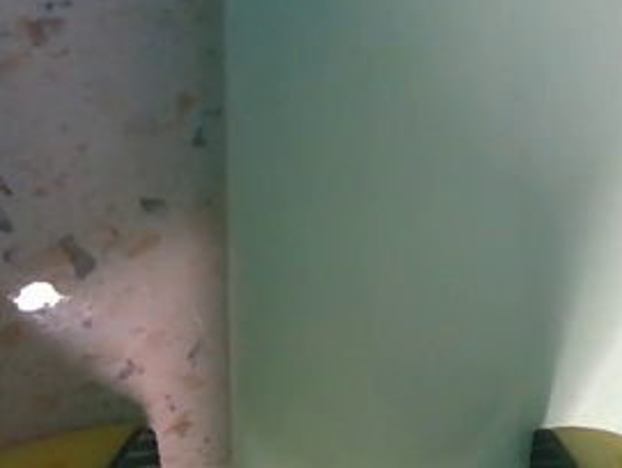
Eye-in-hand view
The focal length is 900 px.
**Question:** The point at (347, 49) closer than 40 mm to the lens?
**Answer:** No

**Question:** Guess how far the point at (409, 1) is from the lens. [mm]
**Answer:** 80 mm, roughly.

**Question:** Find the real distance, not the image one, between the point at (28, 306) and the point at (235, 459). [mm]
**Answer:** The distance is about 32 mm.

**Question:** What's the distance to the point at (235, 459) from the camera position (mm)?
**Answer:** About 102 mm from the camera.

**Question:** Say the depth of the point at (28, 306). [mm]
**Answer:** Close to 81 mm.

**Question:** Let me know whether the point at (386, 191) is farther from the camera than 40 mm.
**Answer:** Yes

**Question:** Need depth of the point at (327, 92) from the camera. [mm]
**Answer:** 81 mm, roughly.

